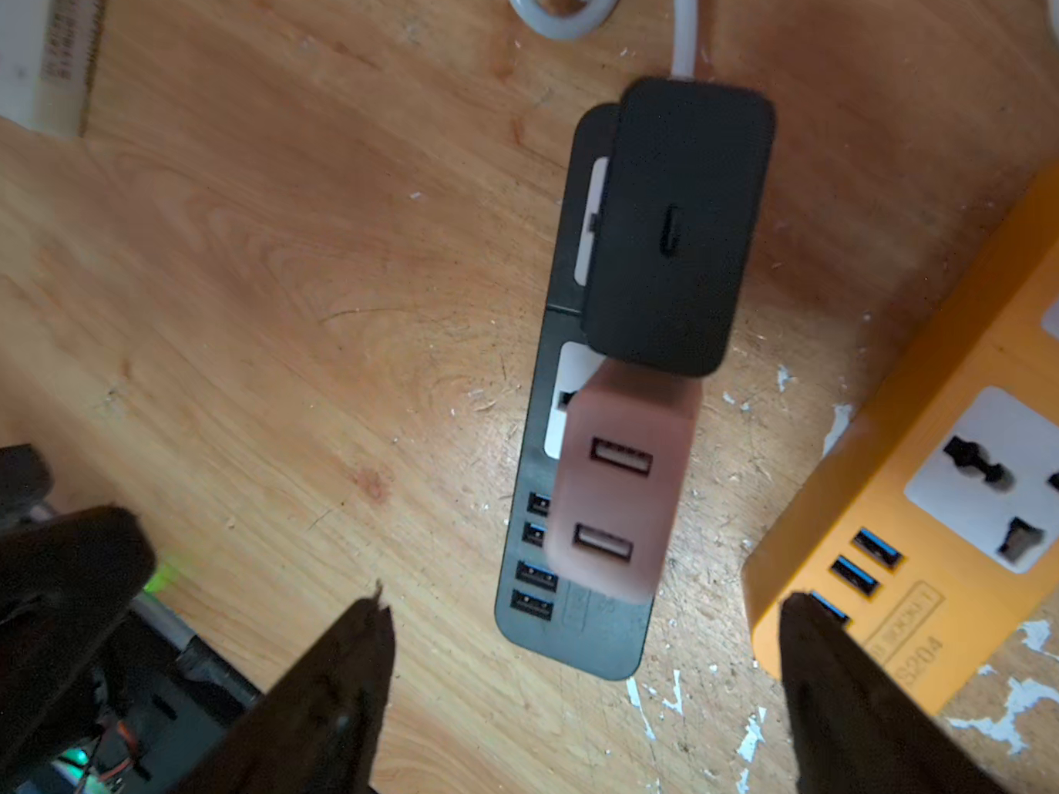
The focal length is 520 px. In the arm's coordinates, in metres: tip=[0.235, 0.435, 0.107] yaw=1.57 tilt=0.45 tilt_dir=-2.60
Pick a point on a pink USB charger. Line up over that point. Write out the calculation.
Pink USB charger: at (620, 486)
Going straight down, the gripper lands at: (601, 583)
Error right in the picture ≈ 0.003 m
Error up in the picture ≈ 0.021 m
Picture right, in the arm's axes = (cos(yaw), sin(yaw)) = (cos(1.57), sin(1.57)) = (0.001, 1.000)
Picture up, in the arm's axes = (-sin(yaw), cos(yaw)) = (-1.000, 0.001)
Move = error right × picture right + error up × picture up = 0.003 × (0.001, 1.000) + 0.021 × (-1.000, 0.001) = (-0.021, 0.003) m
Target = tip + move = (0.235, 0.435) + (-0.021, 0.003) = (0.214, 0.438) m
Distance to move = √((-0.021)² + 0.003²) = 0.021 m
Lined up already (within 0.02 m)? 0.021 ≥ 0.02, so no
